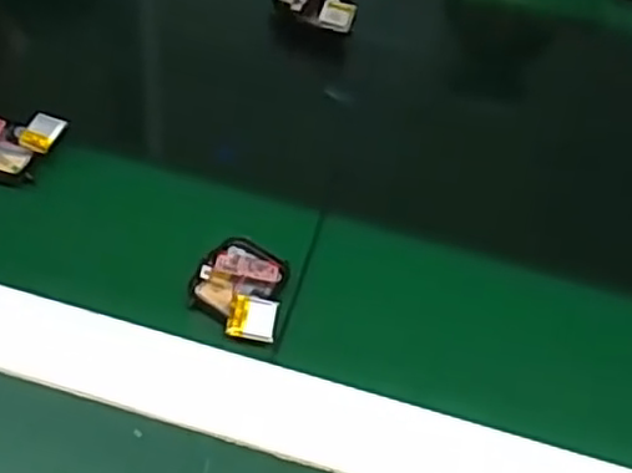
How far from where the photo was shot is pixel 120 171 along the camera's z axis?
44.5cm

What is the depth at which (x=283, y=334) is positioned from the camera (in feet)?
1.269

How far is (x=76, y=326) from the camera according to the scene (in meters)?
0.408

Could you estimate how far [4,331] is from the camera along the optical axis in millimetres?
380

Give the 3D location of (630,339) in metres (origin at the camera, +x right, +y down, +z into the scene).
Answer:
(0.177, 0.060, 0.481)

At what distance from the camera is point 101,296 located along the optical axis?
14.74 inches

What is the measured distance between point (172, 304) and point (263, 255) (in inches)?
2.00

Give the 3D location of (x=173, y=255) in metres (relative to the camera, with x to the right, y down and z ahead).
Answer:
(-0.071, 0.010, 0.400)

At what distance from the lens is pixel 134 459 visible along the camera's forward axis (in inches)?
13.08

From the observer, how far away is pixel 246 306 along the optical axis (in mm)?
371

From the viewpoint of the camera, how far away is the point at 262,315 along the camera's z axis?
370 millimetres

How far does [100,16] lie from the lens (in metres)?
0.777

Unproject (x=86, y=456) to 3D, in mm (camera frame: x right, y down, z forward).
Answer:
(-96, 92, 329)
